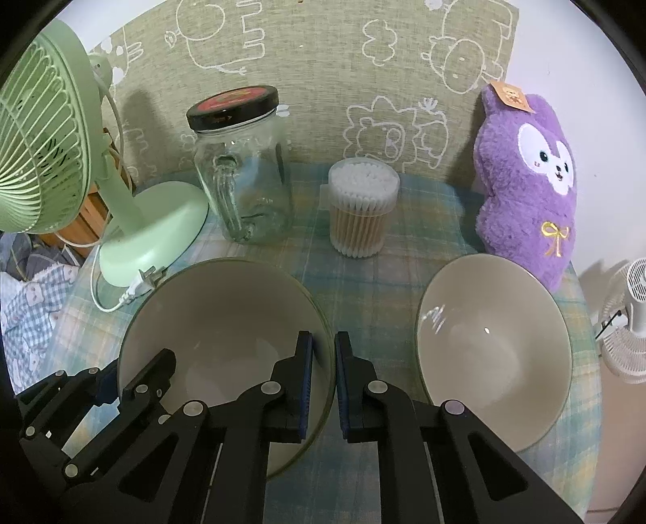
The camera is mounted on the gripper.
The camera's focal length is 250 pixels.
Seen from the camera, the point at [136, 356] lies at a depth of 11.3 cm.
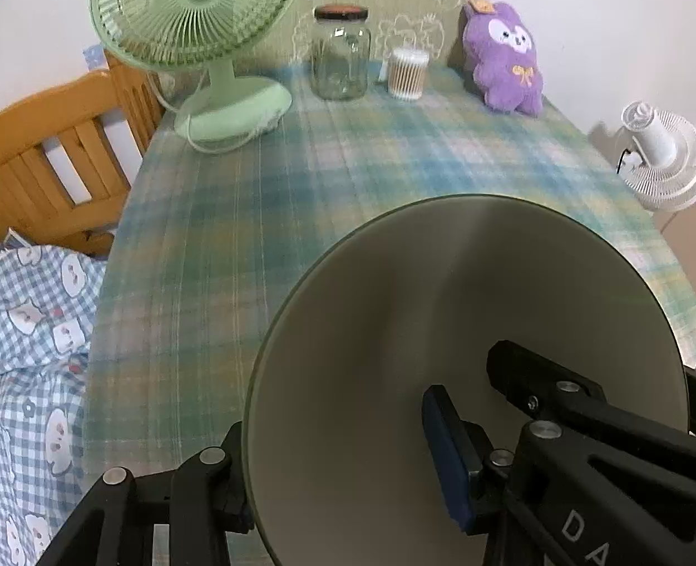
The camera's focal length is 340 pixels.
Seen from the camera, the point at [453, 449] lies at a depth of 7.9 cm.
